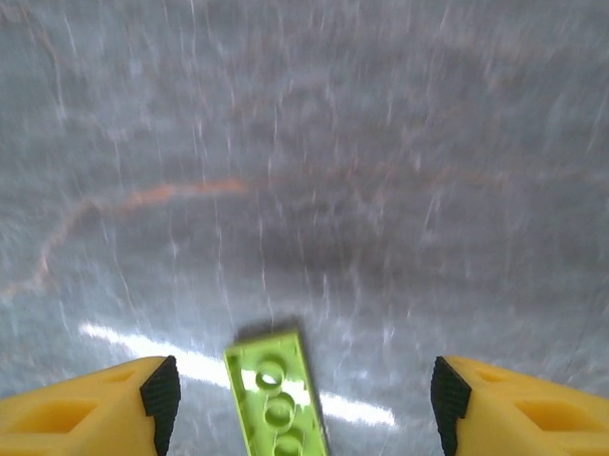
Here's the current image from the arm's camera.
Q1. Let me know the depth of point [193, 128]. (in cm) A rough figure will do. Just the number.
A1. 17

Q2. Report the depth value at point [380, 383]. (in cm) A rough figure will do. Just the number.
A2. 17

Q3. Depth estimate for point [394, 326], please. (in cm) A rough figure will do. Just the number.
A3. 17

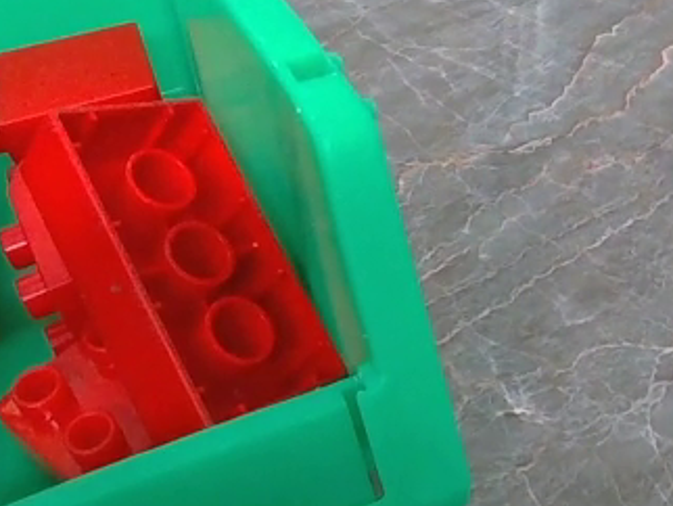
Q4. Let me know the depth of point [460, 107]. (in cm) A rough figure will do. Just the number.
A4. 25

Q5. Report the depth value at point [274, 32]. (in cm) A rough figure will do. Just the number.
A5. 14

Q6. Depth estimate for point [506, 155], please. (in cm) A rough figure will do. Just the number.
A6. 23

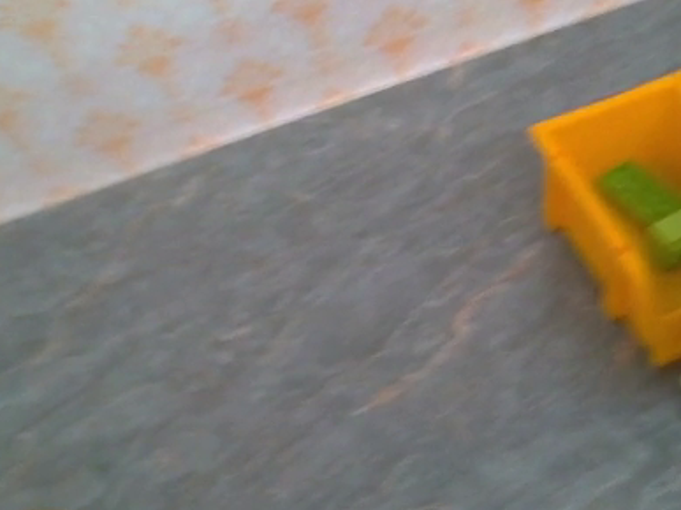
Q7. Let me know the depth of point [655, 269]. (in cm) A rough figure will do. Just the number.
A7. 48

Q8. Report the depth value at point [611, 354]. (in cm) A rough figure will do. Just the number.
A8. 45

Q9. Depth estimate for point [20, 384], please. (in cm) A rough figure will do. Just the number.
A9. 55

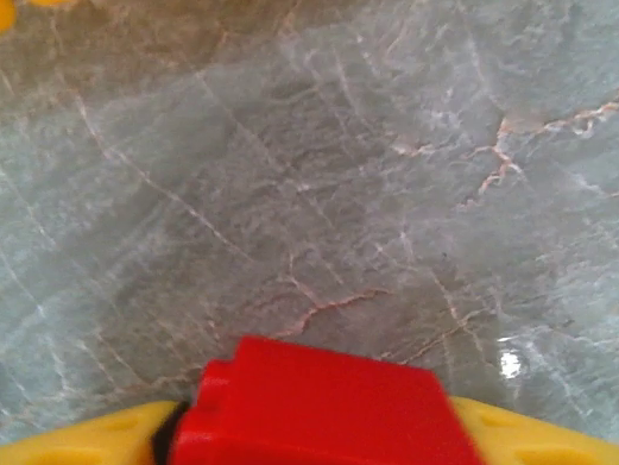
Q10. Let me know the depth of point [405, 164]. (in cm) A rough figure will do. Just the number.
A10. 8

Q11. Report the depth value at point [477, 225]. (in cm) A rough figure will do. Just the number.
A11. 9

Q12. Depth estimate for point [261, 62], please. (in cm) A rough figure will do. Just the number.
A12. 8

